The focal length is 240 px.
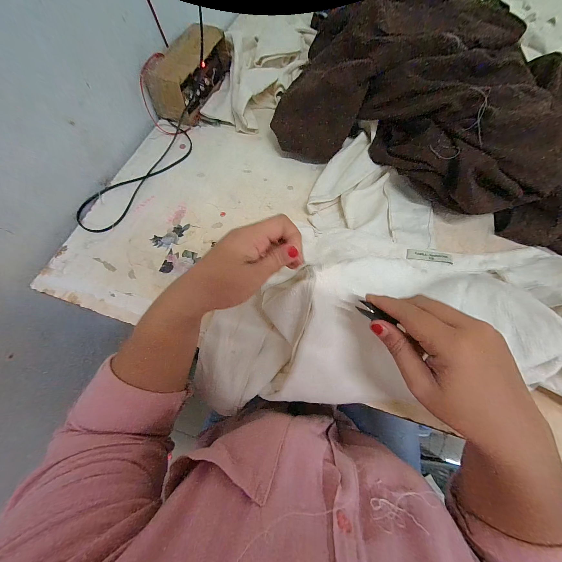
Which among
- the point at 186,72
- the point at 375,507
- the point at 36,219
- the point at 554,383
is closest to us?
the point at 375,507

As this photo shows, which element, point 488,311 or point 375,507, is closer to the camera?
point 375,507

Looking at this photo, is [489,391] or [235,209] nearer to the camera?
[489,391]

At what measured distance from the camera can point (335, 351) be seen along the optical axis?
0.854ft

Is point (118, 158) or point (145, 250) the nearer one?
point (145, 250)

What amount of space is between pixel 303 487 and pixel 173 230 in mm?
366

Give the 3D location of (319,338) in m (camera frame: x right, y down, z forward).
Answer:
(0.041, 0.061, 0.254)

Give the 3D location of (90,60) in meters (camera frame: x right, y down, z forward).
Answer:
(-0.275, -0.317, 0.347)

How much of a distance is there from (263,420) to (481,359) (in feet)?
0.698

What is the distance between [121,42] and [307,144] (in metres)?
0.329

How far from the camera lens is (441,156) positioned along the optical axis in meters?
0.347

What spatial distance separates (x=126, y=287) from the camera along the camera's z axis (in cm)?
35.0

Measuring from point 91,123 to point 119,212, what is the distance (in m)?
0.134

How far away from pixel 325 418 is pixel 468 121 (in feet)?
1.429

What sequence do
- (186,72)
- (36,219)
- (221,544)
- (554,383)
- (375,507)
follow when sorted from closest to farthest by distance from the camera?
(221,544), (375,507), (554,383), (36,219), (186,72)

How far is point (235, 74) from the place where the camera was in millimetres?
462

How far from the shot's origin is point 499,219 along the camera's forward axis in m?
0.385

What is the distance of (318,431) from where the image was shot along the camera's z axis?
27.2 cm

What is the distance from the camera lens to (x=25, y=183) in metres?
0.313

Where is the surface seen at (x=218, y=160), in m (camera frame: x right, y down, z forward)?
(-0.113, -0.219, 0.439)

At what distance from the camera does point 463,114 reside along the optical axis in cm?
31.9

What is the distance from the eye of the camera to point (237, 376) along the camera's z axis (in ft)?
0.944

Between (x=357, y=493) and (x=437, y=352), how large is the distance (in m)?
0.147
